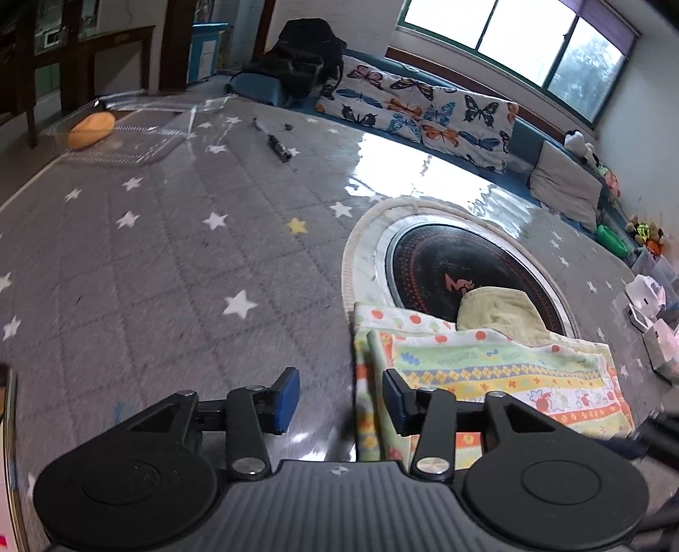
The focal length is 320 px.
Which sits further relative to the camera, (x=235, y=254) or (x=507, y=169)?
(x=507, y=169)

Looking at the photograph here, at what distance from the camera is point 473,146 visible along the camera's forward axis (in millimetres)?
1619

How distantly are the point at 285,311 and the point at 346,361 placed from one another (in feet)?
0.190

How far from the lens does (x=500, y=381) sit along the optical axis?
212mm

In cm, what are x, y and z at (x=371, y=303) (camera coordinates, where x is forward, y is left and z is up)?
(24.0, -2.2, -0.4)

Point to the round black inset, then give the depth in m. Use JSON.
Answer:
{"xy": [429, 263], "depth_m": 0.318}

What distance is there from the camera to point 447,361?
8.73 inches

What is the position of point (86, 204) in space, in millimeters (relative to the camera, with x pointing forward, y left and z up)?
(243, 270, 100)

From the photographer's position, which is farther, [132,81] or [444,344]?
[132,81]

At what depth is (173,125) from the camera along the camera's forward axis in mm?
384

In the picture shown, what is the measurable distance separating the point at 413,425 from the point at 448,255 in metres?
0.268

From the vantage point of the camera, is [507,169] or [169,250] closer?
[169,250]

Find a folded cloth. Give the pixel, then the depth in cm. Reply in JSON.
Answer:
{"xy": [488, 370], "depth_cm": 21.8}

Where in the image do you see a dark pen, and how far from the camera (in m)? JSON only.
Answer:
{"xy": [276, 145], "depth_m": 0.383}

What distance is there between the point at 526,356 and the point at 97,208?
0.436 metres

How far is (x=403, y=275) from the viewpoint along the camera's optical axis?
29.5 cm

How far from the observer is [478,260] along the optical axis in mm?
351

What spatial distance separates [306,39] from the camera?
1.302 metres

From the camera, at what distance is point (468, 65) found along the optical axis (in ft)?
6.119

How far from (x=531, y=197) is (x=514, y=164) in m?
0.280

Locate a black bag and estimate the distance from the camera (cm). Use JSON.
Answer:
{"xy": [306, 55], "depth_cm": 119.5}

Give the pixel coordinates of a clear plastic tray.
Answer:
(127, 140)
